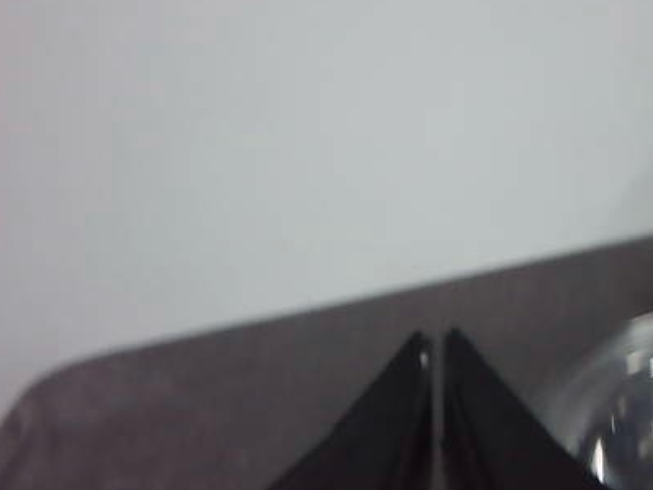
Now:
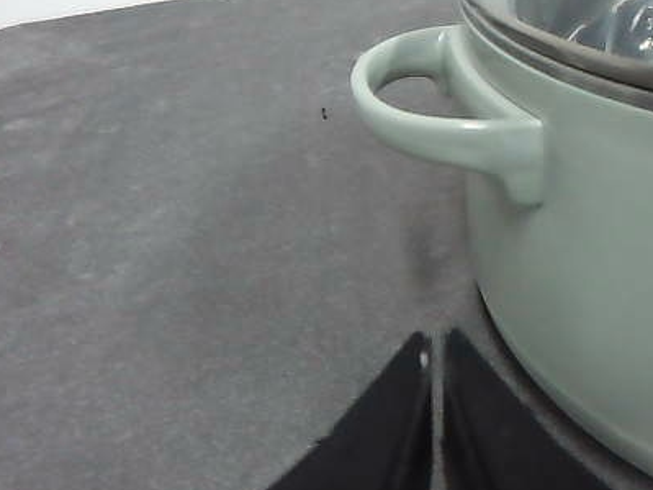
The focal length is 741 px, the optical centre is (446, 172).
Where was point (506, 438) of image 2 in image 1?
on the gripper
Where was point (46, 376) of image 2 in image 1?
out of view
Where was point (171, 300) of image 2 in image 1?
out of view
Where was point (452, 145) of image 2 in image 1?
out of view
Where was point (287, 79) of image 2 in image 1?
hidden
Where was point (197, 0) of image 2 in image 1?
[265, 322]
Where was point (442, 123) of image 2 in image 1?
out of view
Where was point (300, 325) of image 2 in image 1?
out of view
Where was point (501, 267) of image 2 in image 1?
out of view
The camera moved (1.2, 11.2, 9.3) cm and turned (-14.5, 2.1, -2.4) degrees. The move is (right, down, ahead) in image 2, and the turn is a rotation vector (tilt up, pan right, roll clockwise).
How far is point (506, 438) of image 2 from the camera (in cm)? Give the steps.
In image 1: it moves with the camera, so can't triangulate
Depth by eye ~ 9.1 cm
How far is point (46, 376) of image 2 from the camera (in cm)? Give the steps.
In image 1: out of view, so can't triangulate
Depth by eye ~ 30.6 cm
